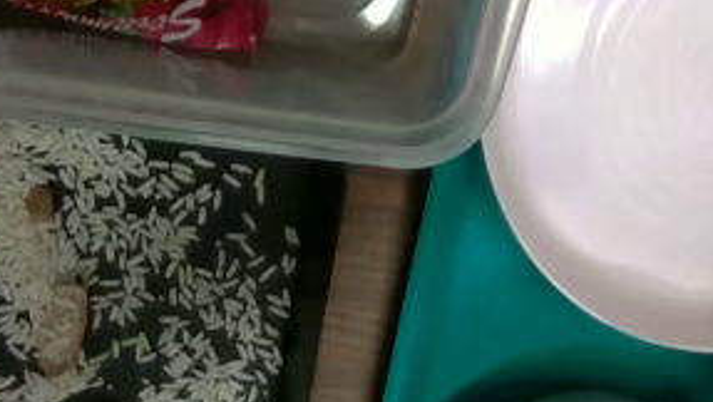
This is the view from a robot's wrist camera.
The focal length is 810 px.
I want to know how far pixel (344, 246) is from the camera. Roughly is fine. Reply in plain English. Depth: 28 centimetres.
what is distance of pixel (535, 299) to the camera
Roughly is fine. Reply in plain English. Depth: 28 centimetres.
At what distance from the camera does pixel (383, 33) appear? Roughly is fine. Reply in plain English. Pixel (383, 33) sits about 26 centimetres away.
In this photo, does pixel (480, 157) lie less than 50 centimetres from the point the shot was taken from? Write 1 for yes and 0 for no. 1
